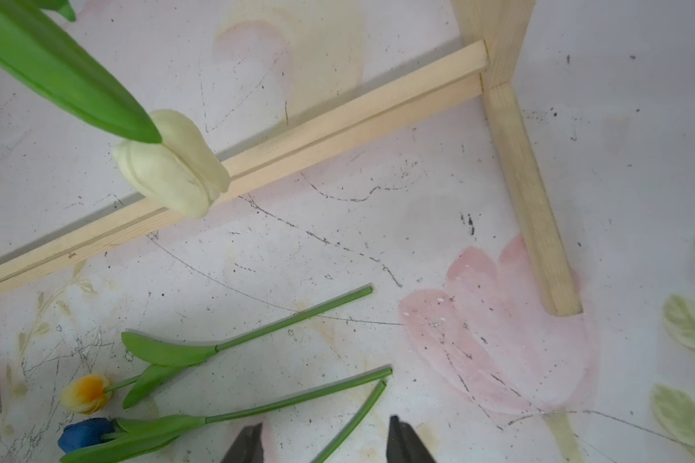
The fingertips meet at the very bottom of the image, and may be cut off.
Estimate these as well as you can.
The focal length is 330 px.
my fingertips and the blue tulip near (82, 434): how far apart?
About 12.1 in from the blue tulip near (82, 434).

can u tell if the yellow tulip near (86, 397) is left or right of gripper
Confirmed: left.

How much more forward travel do the fingers need to be level with the yellow tulip near (86, 397)?
About 5.9 in, forward only.

